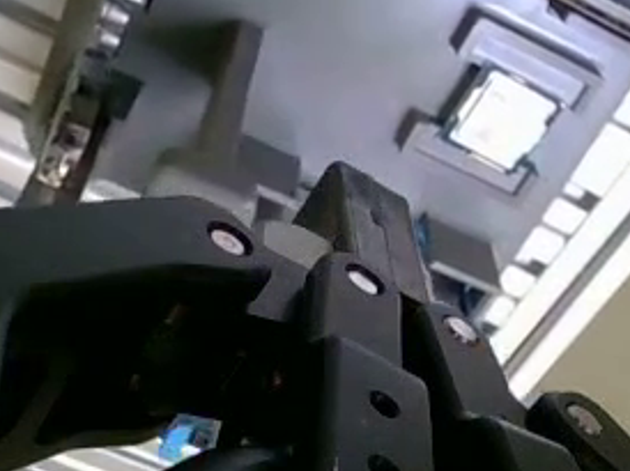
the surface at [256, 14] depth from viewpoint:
34.8 centimeters.
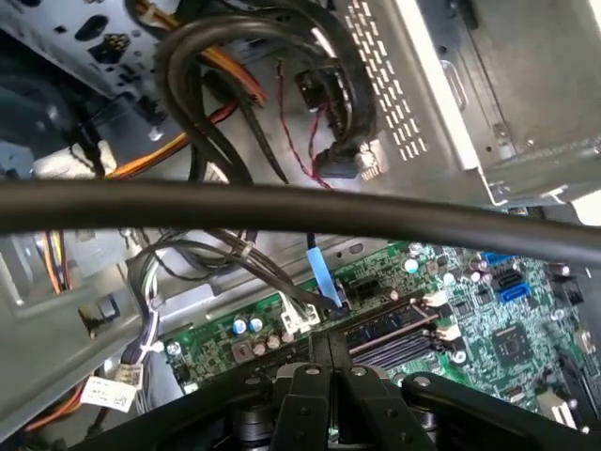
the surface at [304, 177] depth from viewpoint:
23.0 centimeters.
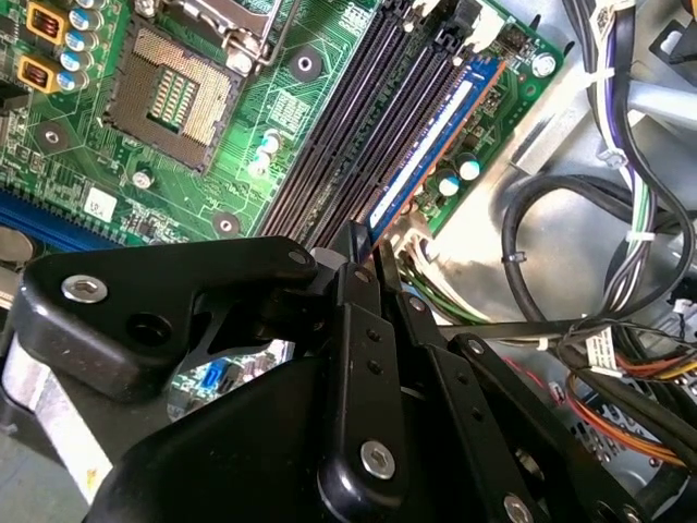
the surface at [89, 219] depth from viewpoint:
19.1 centimeters.
